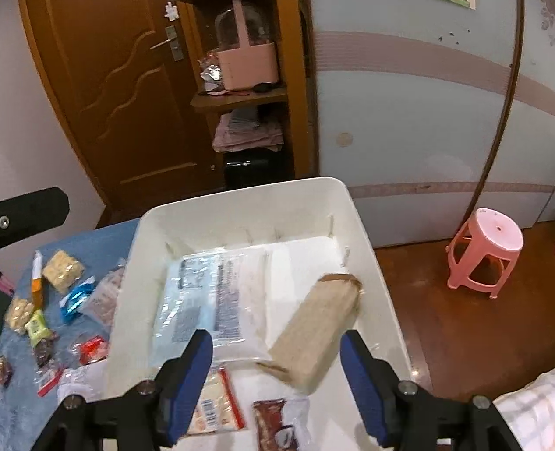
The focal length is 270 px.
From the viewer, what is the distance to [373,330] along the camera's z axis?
21.9cm

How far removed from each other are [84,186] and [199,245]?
1.513 metres

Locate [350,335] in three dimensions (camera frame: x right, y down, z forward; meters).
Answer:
(0.032, 0.047, 0.106)

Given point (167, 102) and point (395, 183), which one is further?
point (167, 102)

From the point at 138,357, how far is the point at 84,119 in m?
1.530

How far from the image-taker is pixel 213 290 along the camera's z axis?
0.917 feet

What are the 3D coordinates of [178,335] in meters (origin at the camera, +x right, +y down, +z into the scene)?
(-0.102, 0.110, 0.243)

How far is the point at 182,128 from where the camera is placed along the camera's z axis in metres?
1.319

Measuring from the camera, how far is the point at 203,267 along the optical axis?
11.86 inches

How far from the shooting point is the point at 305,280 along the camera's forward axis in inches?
12.20

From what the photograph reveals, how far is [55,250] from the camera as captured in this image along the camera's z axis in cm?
42.2

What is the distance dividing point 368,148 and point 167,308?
75.3 cm

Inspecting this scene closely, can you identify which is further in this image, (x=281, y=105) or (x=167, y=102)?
(x=167, y=102)

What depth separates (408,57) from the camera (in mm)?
580

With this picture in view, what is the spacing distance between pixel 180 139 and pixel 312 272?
1.310 metres

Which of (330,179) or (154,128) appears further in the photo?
(154,128)

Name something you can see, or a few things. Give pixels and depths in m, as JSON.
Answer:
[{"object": "pale blue packet", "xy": [209, 296], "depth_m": 0.274}, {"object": "pink stool", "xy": [488, 248], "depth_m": 0.779}, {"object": "white bin", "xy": [239, 195], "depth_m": 0.311}, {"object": "beige cracker pack", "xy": [319, 331], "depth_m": 0.248}]

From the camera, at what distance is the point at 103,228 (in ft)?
1.438
